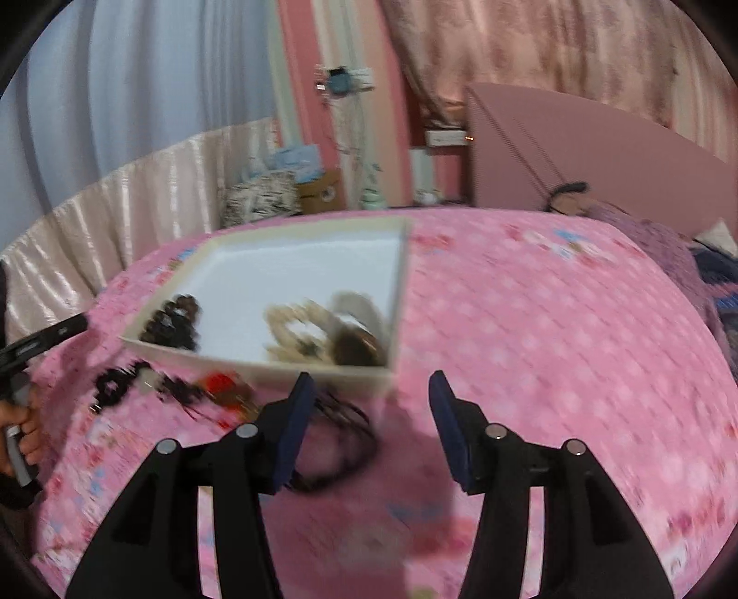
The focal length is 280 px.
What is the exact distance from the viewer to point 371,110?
0.908 metres

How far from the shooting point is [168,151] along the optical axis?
51.9 cm

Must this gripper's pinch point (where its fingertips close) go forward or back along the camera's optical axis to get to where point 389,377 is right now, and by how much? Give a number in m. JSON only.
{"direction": "forward", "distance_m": 0.048}

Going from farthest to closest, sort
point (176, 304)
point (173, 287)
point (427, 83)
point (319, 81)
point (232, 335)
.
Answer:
1. point (319, 81)
2. point (427, 83)
3. point (173, 287)
4. point (176, 304)
5. point (232, 335)

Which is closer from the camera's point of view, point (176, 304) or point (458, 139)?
point (176, 304)

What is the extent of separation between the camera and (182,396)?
191mm

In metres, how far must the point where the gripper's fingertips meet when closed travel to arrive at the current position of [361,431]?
0.065

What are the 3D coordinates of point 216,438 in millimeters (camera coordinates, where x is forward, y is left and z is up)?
(174, 116, -103)

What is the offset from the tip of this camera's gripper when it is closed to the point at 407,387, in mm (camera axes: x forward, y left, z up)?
(66, -27, -24)

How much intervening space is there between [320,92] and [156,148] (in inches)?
26.99

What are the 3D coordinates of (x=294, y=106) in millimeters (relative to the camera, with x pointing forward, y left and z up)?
(931, 307, 804)

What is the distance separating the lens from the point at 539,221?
36.1 centimetres

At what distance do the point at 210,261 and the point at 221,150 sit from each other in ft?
1.590

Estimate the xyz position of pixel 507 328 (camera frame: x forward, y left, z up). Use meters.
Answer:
(0.217, -0.115, -0.021)

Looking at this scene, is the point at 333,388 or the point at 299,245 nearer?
the point at 333,388

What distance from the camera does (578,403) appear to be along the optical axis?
150 millimetres

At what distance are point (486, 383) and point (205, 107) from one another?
2.739 ft

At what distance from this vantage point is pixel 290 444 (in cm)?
7.5

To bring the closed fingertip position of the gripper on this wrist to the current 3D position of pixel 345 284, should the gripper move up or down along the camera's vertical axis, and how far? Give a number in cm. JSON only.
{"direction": "up", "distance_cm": 5.7}

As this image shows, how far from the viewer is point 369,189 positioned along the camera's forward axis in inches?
43.70

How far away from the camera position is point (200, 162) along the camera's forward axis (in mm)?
578

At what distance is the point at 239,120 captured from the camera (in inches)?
30.52

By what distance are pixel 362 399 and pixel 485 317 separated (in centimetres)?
12.6

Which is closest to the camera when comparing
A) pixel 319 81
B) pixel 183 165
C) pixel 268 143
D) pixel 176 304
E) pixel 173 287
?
pixel 176 304

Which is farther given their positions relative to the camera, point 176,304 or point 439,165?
point 439,165

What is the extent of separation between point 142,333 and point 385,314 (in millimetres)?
299

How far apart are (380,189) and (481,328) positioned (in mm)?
1010
